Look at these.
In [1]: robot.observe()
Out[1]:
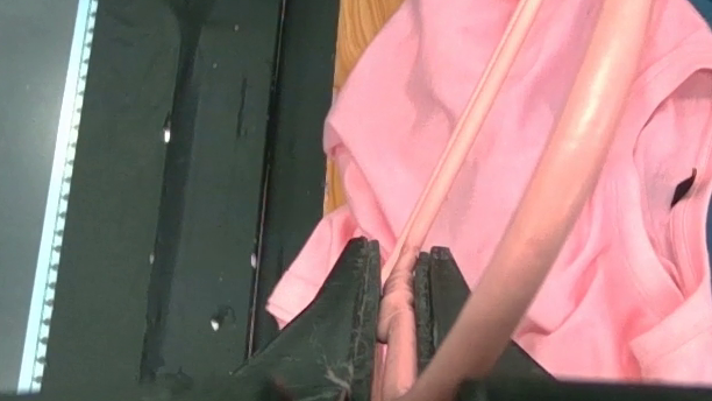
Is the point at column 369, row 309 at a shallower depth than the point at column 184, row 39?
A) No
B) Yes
B
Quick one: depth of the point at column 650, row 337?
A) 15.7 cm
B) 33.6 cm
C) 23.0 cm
B
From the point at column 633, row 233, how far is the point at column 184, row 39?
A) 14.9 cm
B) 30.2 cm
B
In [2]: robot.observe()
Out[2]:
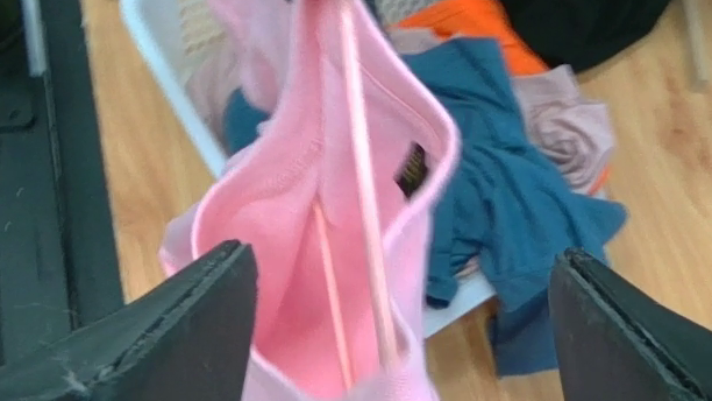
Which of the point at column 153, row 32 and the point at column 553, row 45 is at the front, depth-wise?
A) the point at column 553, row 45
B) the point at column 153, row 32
B
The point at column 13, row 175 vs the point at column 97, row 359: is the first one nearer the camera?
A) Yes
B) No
B
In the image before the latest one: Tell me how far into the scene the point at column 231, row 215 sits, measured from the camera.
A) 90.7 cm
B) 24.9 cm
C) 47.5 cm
C
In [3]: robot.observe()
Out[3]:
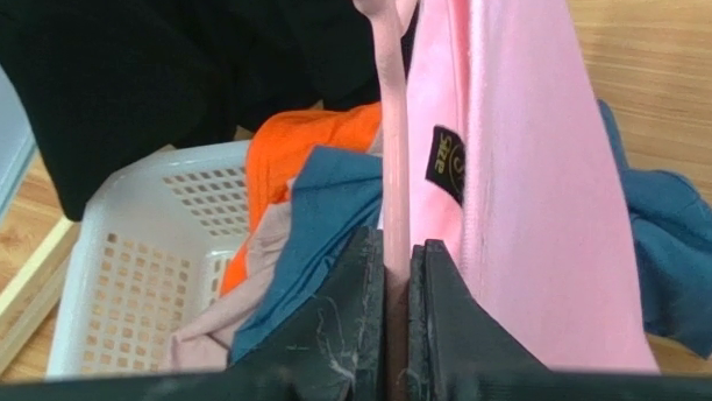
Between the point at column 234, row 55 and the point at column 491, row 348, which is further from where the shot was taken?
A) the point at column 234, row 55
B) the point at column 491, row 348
A
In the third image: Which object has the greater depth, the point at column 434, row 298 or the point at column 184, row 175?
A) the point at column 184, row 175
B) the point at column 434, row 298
A
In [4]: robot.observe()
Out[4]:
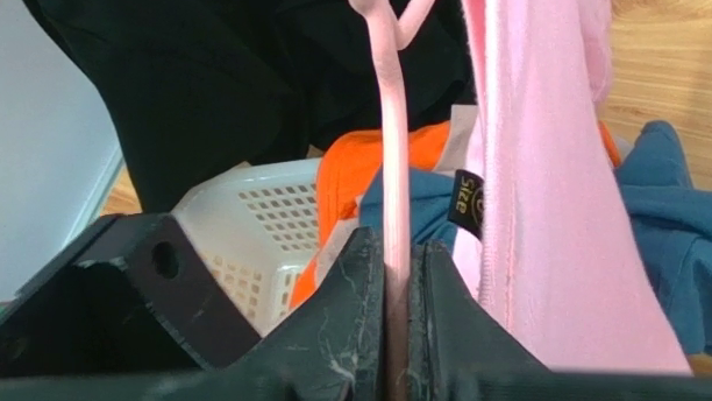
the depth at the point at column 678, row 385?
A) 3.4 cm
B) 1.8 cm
A
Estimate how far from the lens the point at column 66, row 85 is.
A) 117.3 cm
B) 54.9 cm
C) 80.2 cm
C
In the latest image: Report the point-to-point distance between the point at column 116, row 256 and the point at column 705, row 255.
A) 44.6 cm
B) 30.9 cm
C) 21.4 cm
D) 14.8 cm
B
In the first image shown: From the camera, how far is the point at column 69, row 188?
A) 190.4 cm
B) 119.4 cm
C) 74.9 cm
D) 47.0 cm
D
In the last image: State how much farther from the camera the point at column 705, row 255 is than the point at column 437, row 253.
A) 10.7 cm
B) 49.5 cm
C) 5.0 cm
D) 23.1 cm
D
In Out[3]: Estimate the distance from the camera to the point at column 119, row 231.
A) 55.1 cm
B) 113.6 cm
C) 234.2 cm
A
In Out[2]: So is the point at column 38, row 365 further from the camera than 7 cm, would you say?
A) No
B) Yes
B
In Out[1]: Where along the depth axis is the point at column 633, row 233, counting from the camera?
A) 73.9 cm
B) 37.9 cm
B
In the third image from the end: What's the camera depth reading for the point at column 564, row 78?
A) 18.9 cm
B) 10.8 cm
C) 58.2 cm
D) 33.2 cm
C
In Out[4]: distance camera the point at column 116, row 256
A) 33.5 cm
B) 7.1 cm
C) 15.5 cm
C
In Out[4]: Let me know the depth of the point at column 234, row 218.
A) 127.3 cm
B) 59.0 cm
B
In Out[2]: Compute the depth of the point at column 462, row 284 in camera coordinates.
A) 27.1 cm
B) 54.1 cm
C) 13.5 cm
B
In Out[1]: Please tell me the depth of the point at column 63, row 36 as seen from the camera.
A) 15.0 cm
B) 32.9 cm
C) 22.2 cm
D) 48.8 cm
D
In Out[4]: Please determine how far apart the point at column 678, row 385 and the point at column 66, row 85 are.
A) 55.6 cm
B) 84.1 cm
B
